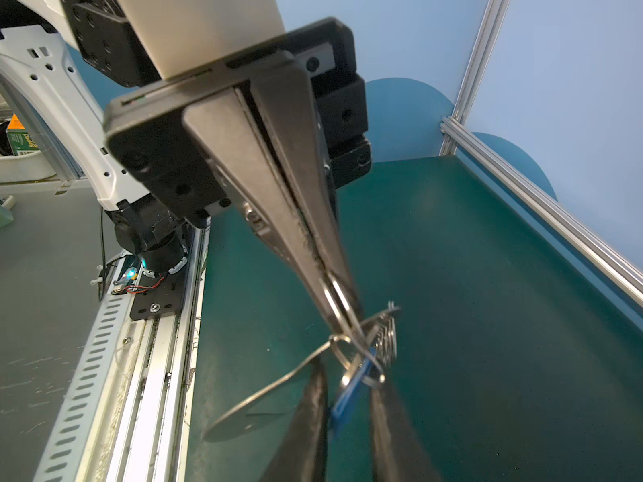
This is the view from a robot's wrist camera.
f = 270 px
Prompt: i need the depth for point 496,343
Measure in centimetres.
Response: 41.8

Prompt: Which object lies further away from the lens, point 233,25 or point 576,286?
Response: point 576,286

Prompt: If you measured straight from point 378,100 to point 576,286 with a ruler, what would you get (centimetres)?
Response: 59.7

